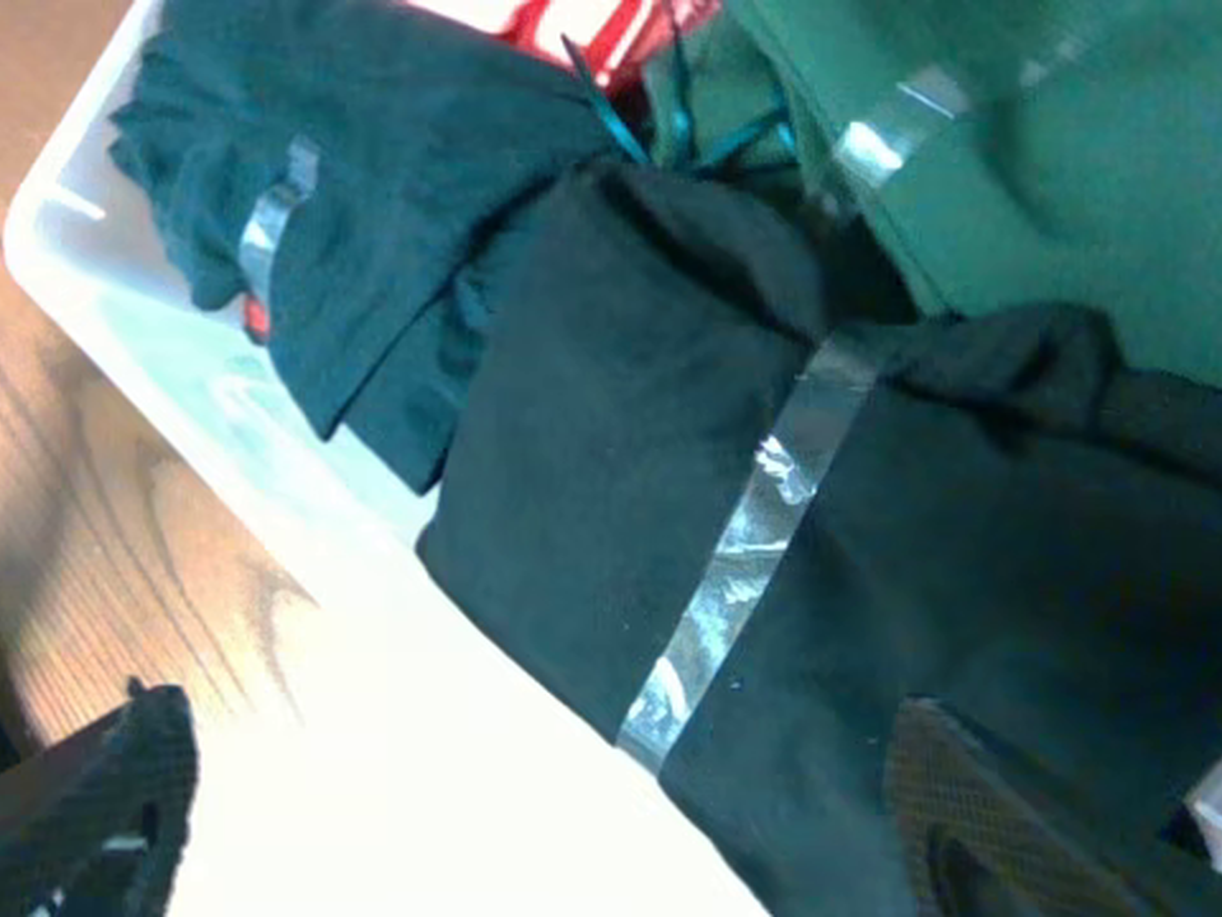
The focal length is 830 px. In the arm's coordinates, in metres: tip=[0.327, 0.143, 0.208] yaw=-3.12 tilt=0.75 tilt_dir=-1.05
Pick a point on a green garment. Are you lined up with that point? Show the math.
Green garment: at (1141, 187)
Going straight down, the gripper lands at: (724, 701)
Gap right in the picture ≈ 0.086 m
Gap up in the picture ≈ 0.096 m
Picture right, in the arm's axes = (cos(yaw), sin(yaw)) = (cos(-3.12), sin(-3.12)) = (-1.000, -0.022)
Picture up, in the arm's axes = (-sin(yaw), cos(yaw)) = (0.022, -1.000)
Move = gap right × picture right + gap up × picture up = 0.086 × (-1.000, -0.022) + 0.096 × (0.022, -1.000) = (-0.084, -0.098) m
Target = tip + move = (0.327, 0.143) + (-0.084, -0.098) = (0.243, 0.045) m
Length of the move = √((-0.084)² + (-0.098)²) = 0.129 m
Lined up (within 0.02 m)? 0.129 ≥ 0.02, so no
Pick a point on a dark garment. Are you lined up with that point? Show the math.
Dark garment: at (1062, 564)
Going straight down, the gripper lands at: (724, 701)
Gap right in the picture ≈ 0.066 m
Gap up in the picture ≈ 0.027 m
Picture right, in the arm's axes = (cos(yaw), sin(yaw)) = (cos(-3.12), sin(-3.12)) = (-1.000, -0.022)
Picture up, in the arm's axes = (-sin(yaw), cos(yaw)) = (0.022, -1.000)
Move = gap right × picture right + gap up × picture up = 0.066 × (-1.000, -0.022) + 0.027 × (0.022, -1.000) = (-0.065, -0.028) m
Target = tip + move = (0.327, 0.143) + (-0.065, -0.028) = (0.262, 0.115) m
Length of the move = √((-0.065)² + (-0.028)²) = 0.071 m
Lined up (within 0.02 m)? 0.071 ≥ 0.02, so no
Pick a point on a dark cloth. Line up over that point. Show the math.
Dark cloth: at (444, 123)
Going straight down, the gripper lands at: (724, 701)
Gap right in the picture ≈ -0.064 m
Gap up in the picture ≈ 0.146 m
Picture right, in the arm's axes = (cos(yaw), sin(yaw)) = (cos(-3.12), sin(-3.12)) = (-1.000, -0.022)
Picture up, in the arm's axes = (-sin(yaw), cos(yaw)) = (0.022, -1.000)
Move = gap right × picture right + gap up × picture up = -0.064 × (-1.000, -0.022) + 0.146 × (0.022, -1.000) = (0.067, -0.145) m
Target = tip + move = (0.327, 0.143) + (0.067, -0.145) = (0.394, -0.002) m
Length of the move = √(0.067² + (-0.145)²) = 0.160 m
Lined up to begin with (within 0.02 m)? 0.160 ≥ 0.02, so no
